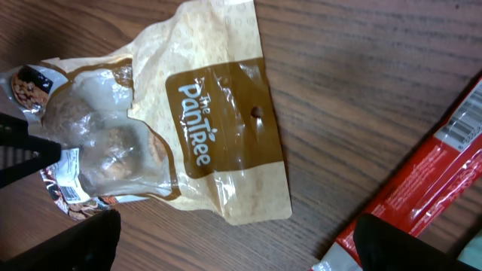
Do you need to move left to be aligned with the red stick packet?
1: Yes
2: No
2
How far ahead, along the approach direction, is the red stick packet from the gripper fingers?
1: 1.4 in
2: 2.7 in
1
